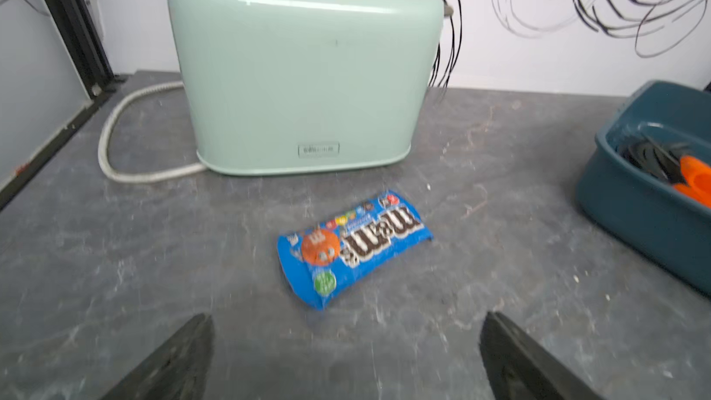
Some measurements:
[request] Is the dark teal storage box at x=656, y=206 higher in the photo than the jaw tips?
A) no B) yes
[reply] B)
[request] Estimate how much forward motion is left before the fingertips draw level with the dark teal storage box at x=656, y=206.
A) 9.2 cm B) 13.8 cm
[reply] B)
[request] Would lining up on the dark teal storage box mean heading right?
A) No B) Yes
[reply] B)
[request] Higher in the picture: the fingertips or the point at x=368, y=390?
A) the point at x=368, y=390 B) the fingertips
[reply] B)
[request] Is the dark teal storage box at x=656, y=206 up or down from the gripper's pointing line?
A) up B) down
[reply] B)
